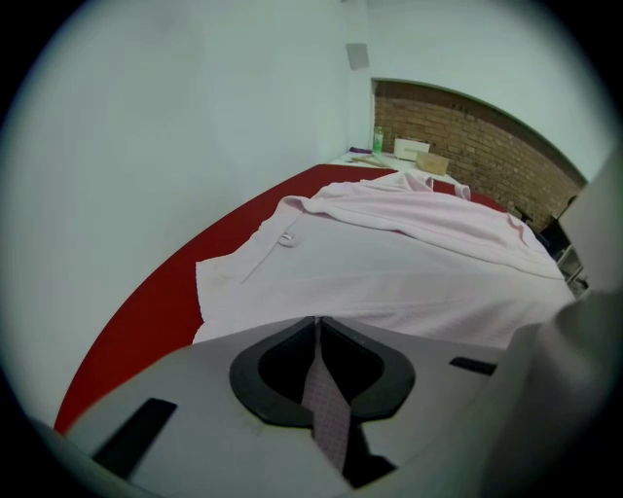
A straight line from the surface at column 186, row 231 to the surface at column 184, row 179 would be 8 centimeters long.
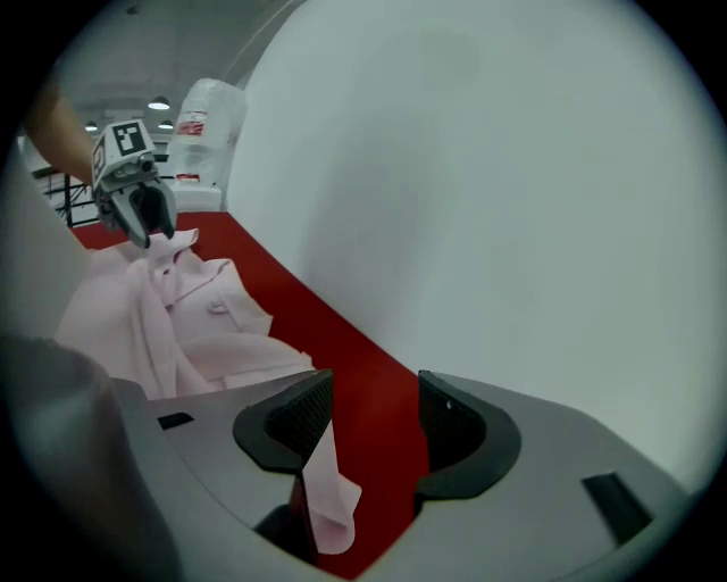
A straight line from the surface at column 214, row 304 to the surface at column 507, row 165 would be 42 centimeters long.
